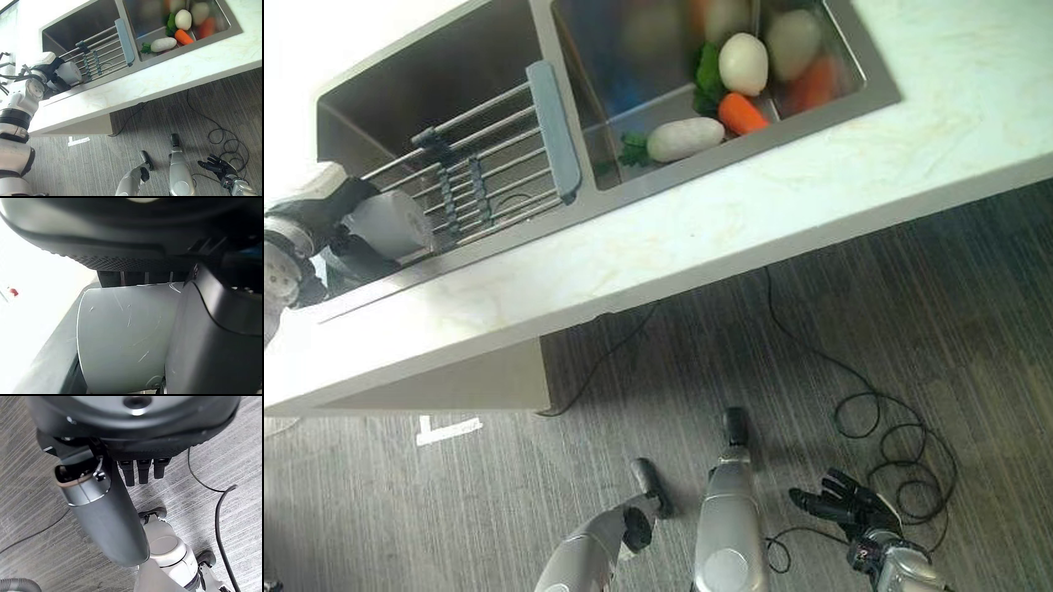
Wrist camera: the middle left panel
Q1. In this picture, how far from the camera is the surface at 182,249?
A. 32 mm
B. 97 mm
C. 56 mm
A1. C

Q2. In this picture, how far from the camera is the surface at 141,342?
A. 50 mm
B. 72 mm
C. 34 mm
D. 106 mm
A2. B

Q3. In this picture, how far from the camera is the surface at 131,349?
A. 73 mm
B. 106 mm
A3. A

